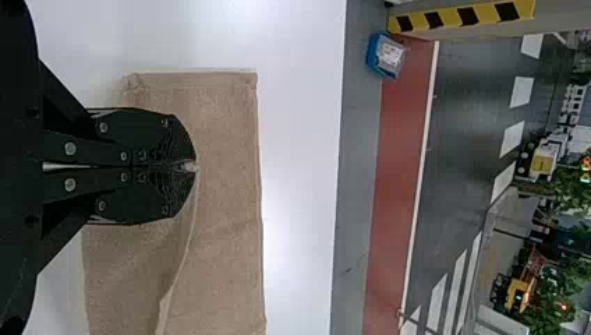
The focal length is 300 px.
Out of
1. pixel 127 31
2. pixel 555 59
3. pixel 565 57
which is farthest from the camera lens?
pixel 565 57

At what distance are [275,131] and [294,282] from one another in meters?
0.281

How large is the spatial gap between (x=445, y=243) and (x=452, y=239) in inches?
12.85

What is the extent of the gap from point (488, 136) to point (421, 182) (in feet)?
8.194

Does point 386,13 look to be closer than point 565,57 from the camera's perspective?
Yes

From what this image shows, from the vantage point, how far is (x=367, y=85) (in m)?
2.001

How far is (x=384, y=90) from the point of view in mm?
2169

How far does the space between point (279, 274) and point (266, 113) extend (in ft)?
0.887

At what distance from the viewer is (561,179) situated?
7092 mm

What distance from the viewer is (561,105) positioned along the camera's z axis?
11.324 metres

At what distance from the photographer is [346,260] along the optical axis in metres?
2.258

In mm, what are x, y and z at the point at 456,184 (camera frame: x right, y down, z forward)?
(2137, 248, 3993)

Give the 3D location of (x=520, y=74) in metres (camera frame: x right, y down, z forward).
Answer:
(4.136, -1.684, 5.493)

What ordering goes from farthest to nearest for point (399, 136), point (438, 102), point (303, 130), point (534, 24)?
point (438, 102) → point (399, 136) → point (534, 24) → point (303, 130)

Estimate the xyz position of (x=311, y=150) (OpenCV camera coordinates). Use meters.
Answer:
(0.026, -0.027, 0.501)

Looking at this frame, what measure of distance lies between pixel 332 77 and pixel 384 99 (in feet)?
5.989

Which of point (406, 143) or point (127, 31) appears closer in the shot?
point (127, 31)

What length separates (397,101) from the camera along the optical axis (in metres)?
2.351

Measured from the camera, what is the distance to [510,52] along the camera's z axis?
468.0 centimetres

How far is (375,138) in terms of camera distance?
2.220m

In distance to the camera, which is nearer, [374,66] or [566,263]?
[374,66]

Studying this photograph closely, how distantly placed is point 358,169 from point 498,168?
16.531ft

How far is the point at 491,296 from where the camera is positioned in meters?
7.594
